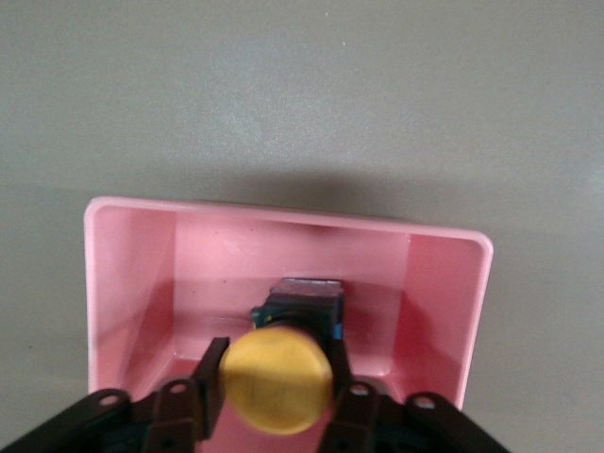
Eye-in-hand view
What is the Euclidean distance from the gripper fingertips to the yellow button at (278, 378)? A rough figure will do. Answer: 47 millimeters
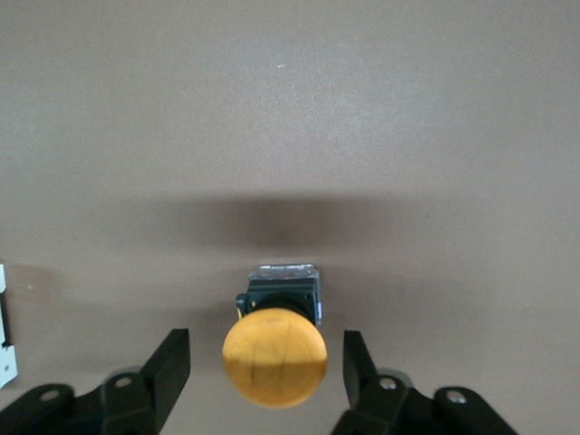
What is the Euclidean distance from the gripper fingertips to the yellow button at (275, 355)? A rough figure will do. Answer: 39 millimeters
